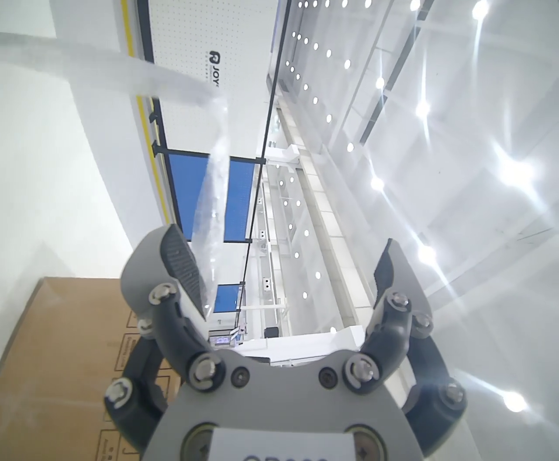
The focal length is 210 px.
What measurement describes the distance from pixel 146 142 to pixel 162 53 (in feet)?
2.497

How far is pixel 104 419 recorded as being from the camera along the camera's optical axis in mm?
153

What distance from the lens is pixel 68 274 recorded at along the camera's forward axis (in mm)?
248

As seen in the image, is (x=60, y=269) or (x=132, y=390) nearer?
(x=132, y=390)

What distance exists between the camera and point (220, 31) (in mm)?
1566

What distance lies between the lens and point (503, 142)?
121.44 inches

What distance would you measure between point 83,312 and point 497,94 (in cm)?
522.9

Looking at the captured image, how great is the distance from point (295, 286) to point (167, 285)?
717.8 cm

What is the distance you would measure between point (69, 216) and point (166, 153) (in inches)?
94.07

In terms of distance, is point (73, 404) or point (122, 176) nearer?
point (73, 404)

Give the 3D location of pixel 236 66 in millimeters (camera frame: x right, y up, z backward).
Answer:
(-421, 1426, -1753)

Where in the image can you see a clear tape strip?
(209, 208)

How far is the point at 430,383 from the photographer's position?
65 mm

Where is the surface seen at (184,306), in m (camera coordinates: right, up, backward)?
(-0.038, -0.029, -0.078)

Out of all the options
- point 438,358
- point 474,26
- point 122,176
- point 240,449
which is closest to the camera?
point 240,449

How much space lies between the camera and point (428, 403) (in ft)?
0.199

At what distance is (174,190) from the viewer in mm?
2589

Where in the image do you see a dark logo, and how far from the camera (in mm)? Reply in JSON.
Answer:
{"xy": [213, 58], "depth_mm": 1696}

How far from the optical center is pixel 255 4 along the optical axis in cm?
146.1
